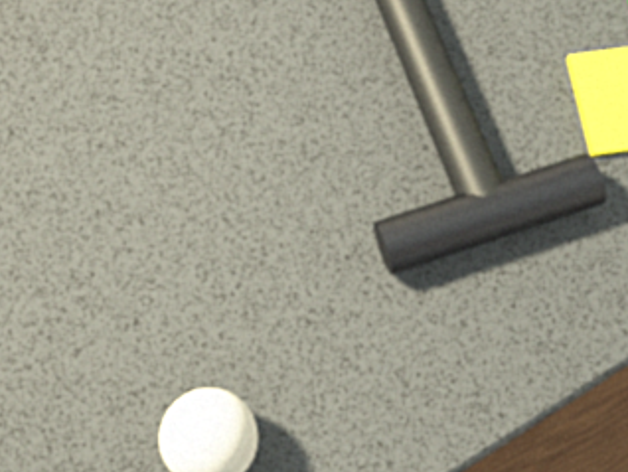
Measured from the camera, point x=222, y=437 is 51.4 centimeters away.
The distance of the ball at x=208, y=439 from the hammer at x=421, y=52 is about 21.7 centimeters.
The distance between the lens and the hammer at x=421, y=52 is 59.0 centimeters.
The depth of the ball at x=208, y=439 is 51.3 centimeters.
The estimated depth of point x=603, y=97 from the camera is 60.4 centimeters.
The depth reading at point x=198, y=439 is 51.3 centimeters.
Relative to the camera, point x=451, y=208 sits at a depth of 56.3 centimeters.
